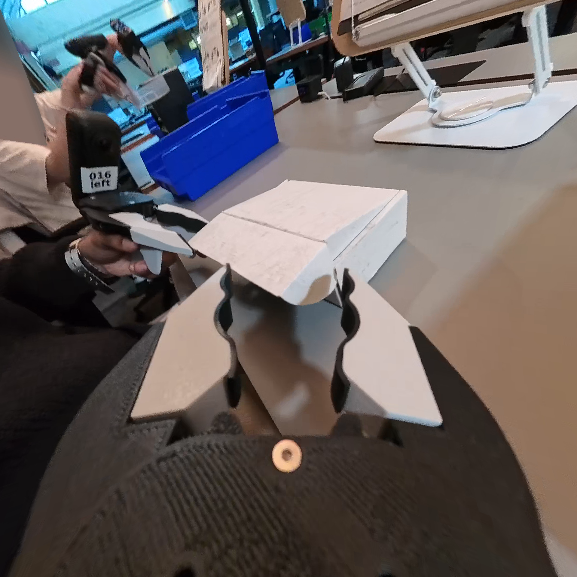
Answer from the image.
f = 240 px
(1) Nearer to camera: pixel (294,262), or pixel (235,211)?
Solution: pixel (294,262)
(2) Nearer to camera: pixel (364,398), or pixel (505,410)?
Solution: pixel (364,398)
(3) Nearer to camera: pixel (402,154), or pixel (384,106)?
Solution: pixel (402,154)
(4) For this image, determine the depth of pixel (541,17). Measure in centimeters. A rough figure will do. Digits only.
Solution: 24
(5) Distance of pixel (364,398) relative to pixel (384,106)? Measure in centimeters. A rough figure will do. Digits only.
Solution: 63
